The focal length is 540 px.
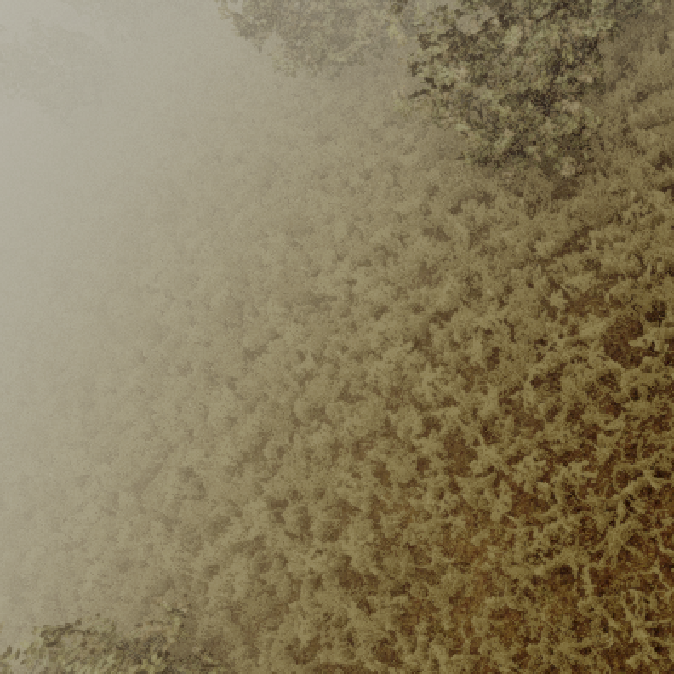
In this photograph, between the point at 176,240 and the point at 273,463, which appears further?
the point at 176,240

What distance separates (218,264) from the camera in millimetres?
14814

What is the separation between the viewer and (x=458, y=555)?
7.75 m

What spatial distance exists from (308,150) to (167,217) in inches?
223

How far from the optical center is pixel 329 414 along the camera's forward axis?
10.3 meters

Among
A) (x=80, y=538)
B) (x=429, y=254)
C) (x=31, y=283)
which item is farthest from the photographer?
(x=31, y=283)

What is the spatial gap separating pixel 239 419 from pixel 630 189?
834cm

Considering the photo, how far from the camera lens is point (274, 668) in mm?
8389

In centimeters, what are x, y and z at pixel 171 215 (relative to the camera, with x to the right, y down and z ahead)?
(-513, -380, 1841)

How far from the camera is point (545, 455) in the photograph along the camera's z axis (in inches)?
303

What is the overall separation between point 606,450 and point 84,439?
13.0 meters

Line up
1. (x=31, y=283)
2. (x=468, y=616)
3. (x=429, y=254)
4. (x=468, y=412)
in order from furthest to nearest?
1. (x=31, y=283)
2. (x=429, y=254)
3. (x=468, y=412)
4. (x=468, y=616)

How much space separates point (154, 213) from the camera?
741 inches

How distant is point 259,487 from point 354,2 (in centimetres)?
1085

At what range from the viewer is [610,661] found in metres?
6.00

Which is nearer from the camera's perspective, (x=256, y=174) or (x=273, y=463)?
(x=273, y=463)

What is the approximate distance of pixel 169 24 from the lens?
93.2 feet

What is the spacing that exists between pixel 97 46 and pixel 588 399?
93.2ft

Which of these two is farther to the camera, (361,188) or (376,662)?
(361,188)

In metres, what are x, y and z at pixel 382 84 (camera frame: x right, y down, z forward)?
(1.30, -6.68, 14.86)

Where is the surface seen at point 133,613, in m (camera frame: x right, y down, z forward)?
(-3.85, 5.37, 10.78)

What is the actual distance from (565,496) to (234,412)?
23.4ft

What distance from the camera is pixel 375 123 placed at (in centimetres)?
1376
